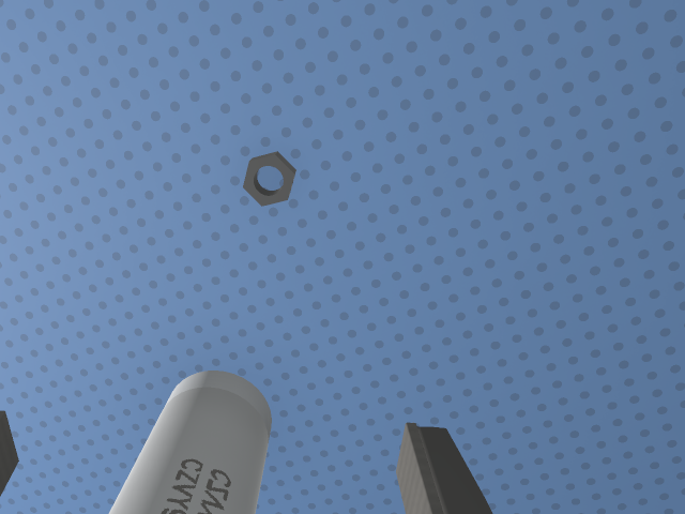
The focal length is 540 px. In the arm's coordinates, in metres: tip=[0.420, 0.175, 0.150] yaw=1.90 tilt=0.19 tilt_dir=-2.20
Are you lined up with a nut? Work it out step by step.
Nut: at (258, 190)
Spot straight below the gripper: (284, 223)
Gap right in the picture ≈ -0.010 m
Gap up in the picture ≈ 0.016 m
Picture right, in the arm's axes = (cos(yaw), sin(yaw)) = (cos(1.90), sin(1.90)) = (-0.323, 0.946)
Picture up, in the arm's axes = (-sin(yaw), cos(yaw)) = (-0.946, -0.323)
Move = gap right × picture right + gap up × picture up = -0.010 × (-0.323, 0.946) + 0.016 × (-0.946, -0.323) = (-0.012, -0.015) m
Target = tip + move = (0.420, 0.175) + (-0.012, -0.015) = (0.408, 0.160) m
Distance to move = √((-0.012)² + (-0.015)²) = 0.019 m
Lined up (within 0.02 m)? 0.019 < 0.02, so yes
